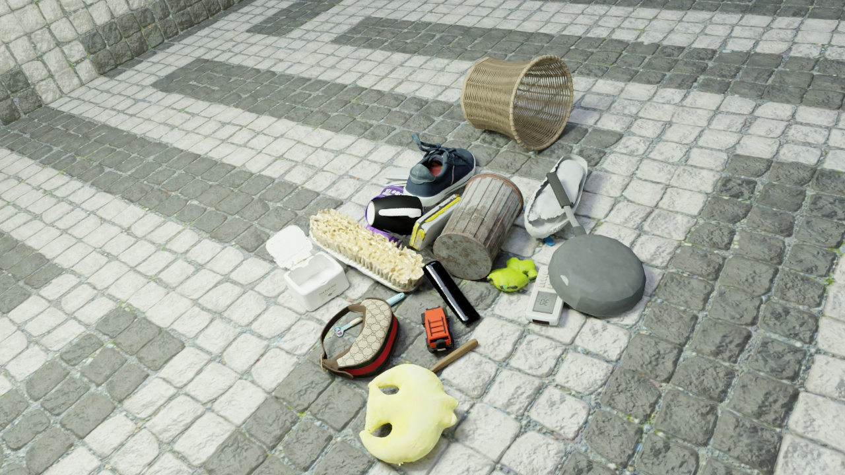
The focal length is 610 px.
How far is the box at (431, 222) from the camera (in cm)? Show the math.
Opposite edges: (457, 194), (412, 248)
Physical size across the view ≈ 14.7 cm
Apparent size = √((457 − 412)² + (248 − 194)²) = 70 px
Distance from the camera = focal length × physical size ÷ apparent size = 610 × 14.7 ÷ 70 = 128.1 cm
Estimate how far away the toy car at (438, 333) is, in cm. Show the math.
Opposite edges: (432, 308), (441, 352)
Physical size across the view ≈ 8.2 cm
Apparent size = √((441 − 432)² + (352 − 308)²) = 45 px
Distance from the camera = focal length × physical size ÷ apparent size = 610 × 8.2 ÷ 45 = 111.2 cm
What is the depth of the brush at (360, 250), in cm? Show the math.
Opposite edges: (309, 220), (422, 279)
Physical size across the view ≈ 26.2 cm
Apparent size = √((422 − 309)² + (279 − 220)²) = 127 px
Distance from the camera = focal length × physical size ÷ apparent size = 610 × 26.2 ÷ 127 = 125.8 cm
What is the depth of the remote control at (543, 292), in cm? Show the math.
Opposite edges: (547, 267), (531, 321)
Physical size across the view ≈ 10.6 cm
Apparent size = √((547 − 531)² + (321 − 267)²) = 56 px
Distance from the camera = focal length × physical size ÷ apparent size = 610 × 10.6 ÷ 56 = 115.5 cm
